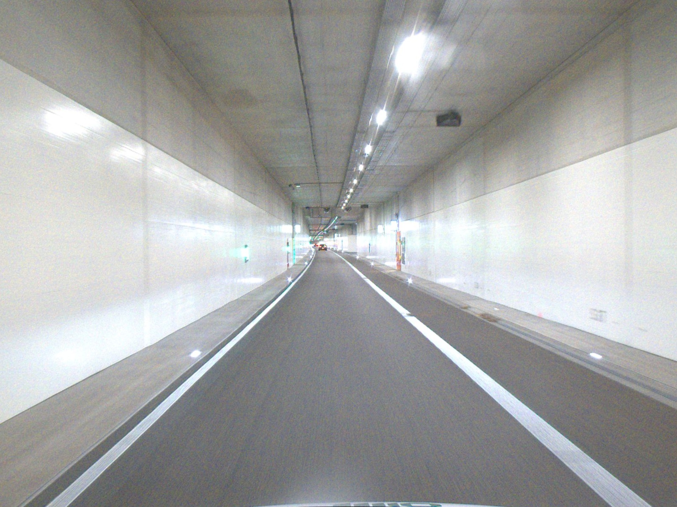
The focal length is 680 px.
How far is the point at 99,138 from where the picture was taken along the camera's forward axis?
27.6 feet

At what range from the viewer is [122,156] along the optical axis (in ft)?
30.4

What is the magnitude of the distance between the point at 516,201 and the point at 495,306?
2576 mm

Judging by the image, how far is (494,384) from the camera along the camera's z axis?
7.72 metres

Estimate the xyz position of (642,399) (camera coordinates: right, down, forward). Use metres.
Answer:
(3.08, 1.41, 6.89)

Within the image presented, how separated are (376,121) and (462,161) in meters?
5.35

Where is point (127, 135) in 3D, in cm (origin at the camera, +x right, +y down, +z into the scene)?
(-293, -157, 954)

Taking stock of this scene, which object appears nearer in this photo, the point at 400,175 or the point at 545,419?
the point at 545,419

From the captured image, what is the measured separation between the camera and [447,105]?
1776cm

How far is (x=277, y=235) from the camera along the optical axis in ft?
121

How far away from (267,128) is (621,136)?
1194cm

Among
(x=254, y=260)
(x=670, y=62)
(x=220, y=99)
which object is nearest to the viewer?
(x=670, y=62)

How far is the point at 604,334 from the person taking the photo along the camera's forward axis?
1145 centimetres

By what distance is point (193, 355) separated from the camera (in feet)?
31.5

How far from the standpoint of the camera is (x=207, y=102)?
52.5 feet

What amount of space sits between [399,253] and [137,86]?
3516 centimetres

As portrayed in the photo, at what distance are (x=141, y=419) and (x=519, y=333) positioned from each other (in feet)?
25.8

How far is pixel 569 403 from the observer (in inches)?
264

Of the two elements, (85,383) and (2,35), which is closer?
(2,35)

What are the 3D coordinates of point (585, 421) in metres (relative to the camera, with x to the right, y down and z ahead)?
(2.19, 1.43, 6.03)

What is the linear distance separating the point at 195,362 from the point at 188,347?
4.92ft

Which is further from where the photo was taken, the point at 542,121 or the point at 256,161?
the point at 256,161

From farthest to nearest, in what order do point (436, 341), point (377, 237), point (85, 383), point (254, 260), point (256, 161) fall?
point (377, 237), point (256, 161), point (254, 260), point (436, 341), point (85, 383)
